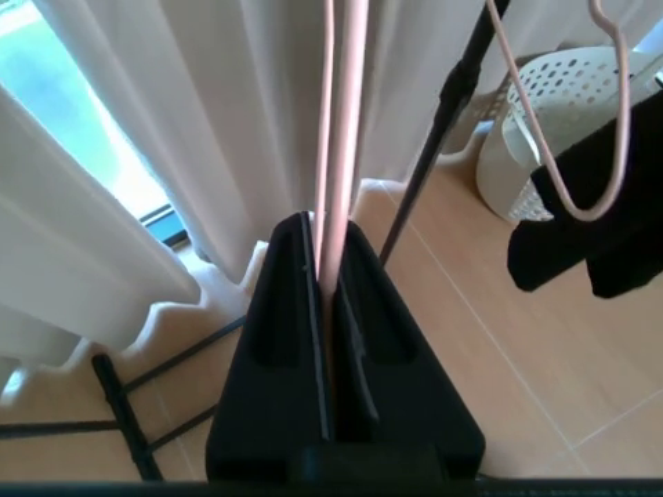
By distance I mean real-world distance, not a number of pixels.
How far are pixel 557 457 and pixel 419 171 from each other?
86.6 centimetres

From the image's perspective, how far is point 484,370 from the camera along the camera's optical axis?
1196 mm

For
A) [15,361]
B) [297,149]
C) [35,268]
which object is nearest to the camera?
[35,268]

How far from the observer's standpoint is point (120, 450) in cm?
109.4

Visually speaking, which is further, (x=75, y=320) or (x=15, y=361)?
(x=15, y=361)

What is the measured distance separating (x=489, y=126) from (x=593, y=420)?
2.796 ft

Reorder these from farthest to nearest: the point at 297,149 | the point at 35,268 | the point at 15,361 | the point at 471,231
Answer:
the point at 471,231 > the point at 15,361 > the point at 297,149 > the point at 35,268

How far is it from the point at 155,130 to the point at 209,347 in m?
0.763

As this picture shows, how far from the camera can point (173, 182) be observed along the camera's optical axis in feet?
2.197

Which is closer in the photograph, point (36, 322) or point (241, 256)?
point (36, 322)

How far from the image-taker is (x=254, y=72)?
576 millimetres

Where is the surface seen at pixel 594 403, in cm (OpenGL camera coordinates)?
(64.3, -38.4, -118.1)

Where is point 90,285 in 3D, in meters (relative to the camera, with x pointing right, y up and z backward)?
(-0.491, -0.075, -0.871)

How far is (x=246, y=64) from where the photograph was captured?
1.848 feet

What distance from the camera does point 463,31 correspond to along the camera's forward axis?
81.9 cm

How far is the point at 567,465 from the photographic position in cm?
112.8

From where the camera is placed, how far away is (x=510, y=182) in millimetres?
1170

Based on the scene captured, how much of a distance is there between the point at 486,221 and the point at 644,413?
0.598 metres

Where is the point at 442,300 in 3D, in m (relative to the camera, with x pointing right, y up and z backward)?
(0.294, -0.140, -1.255)

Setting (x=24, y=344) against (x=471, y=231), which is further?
(x=471, y=231)

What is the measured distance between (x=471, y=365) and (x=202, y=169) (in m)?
0.854

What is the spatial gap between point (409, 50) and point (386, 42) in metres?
0.056

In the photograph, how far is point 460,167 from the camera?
54.88 inches
